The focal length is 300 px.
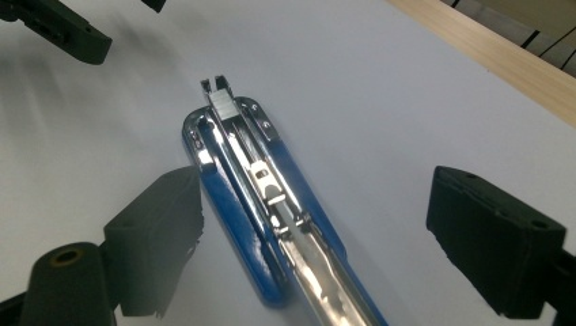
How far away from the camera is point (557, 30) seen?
1.013 m

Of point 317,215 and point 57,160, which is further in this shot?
point 57,160

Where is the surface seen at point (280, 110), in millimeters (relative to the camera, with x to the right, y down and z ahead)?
(-5, -39, 222)

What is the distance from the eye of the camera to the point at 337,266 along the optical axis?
125 mm

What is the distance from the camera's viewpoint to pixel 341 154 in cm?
20.0

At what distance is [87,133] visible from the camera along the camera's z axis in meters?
0.204

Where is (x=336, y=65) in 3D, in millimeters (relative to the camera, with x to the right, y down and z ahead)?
(42, -84, 255)

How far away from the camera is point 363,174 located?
7.52 inches

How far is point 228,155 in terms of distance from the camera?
16.7 centimetres

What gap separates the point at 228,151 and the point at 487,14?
224.0cm

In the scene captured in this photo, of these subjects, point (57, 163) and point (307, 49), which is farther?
point (307, 49)

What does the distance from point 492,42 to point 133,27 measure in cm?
37.3

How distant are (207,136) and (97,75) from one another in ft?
0.434

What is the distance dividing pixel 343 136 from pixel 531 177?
0.126m

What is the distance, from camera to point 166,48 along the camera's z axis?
0.263m

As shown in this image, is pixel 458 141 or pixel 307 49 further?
pixel 307 49

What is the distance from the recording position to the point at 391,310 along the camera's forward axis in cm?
14.5

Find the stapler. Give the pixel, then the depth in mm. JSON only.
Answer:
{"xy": [272, 184], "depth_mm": 150}
